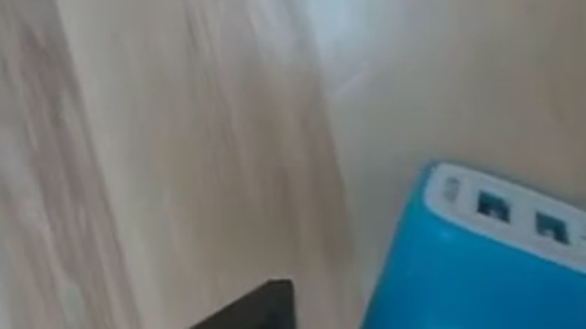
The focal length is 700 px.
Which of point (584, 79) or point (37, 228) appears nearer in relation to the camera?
point (584, 79)

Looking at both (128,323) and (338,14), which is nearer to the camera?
(338,14)

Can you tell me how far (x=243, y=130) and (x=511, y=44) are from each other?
0.157ft

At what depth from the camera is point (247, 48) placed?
121 mm

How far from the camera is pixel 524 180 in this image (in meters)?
0.112

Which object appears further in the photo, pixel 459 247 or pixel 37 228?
pixel 37 228

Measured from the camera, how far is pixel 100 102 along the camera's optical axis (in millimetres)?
131

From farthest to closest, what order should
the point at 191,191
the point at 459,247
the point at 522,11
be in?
1. the point at 191,191
2. the point at 522,11
3. the point at 459,247

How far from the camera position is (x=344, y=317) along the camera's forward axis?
0.418ft

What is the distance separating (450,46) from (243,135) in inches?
1.53

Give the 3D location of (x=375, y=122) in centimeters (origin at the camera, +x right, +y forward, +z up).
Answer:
(1.4, 11.7, 0.7)

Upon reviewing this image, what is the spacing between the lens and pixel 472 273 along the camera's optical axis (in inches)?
3.37

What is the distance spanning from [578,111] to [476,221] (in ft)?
0.104

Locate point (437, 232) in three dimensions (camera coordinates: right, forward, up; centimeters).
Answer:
(1.8, 8.7, -0.9)

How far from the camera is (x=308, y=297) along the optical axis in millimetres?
129

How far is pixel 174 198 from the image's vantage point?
5.17 inches

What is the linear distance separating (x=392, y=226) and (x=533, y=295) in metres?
0.039

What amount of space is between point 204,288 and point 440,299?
0.192 ft

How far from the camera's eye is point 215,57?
123 mm

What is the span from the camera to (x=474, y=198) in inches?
3.86

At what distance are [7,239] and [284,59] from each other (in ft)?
0.219

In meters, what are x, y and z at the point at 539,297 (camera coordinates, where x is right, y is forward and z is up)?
(0.031, 0.084, -0.017)

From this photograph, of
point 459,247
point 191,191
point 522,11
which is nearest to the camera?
point 459,247
